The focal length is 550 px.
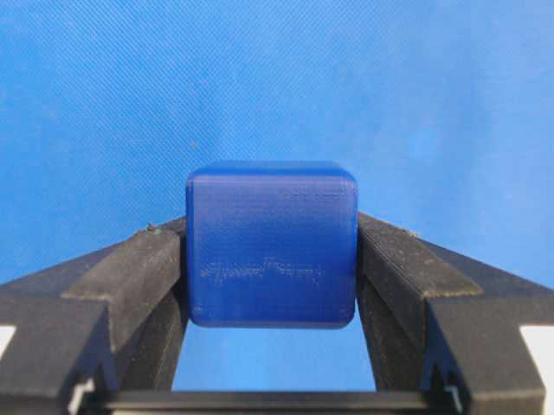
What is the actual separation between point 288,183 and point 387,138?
0.103 metres

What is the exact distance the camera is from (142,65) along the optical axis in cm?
21.6

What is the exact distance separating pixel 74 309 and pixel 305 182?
0.060m

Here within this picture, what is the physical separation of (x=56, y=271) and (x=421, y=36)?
6.56 inches

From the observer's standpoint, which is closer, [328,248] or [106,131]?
[328,248]

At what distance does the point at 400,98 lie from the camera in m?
0.218

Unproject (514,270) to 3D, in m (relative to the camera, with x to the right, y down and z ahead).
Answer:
(0.103, 0.028, 0.228)

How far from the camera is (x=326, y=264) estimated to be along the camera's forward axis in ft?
0.430

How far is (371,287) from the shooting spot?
5.21 inches

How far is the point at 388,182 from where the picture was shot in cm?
22.3

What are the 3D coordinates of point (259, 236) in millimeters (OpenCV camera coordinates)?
(-2, 8, 131)

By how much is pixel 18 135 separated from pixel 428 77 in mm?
165

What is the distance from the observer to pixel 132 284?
0.108 meters

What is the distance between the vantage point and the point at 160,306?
0.136 m

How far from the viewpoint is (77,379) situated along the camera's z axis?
0.265ft

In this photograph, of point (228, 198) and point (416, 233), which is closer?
point (228, 198)

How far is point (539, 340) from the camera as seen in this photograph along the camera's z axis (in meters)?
0.087

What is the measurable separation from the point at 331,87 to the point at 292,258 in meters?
0.106

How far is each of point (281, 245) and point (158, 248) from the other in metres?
0.029

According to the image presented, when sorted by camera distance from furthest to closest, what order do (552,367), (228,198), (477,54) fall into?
1. (477,54)
2. (228,198)
3. (552,367)

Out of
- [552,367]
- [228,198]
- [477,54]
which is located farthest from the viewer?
[477,54]

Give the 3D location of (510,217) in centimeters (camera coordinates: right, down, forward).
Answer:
(9.9, 0.6, 22.5)
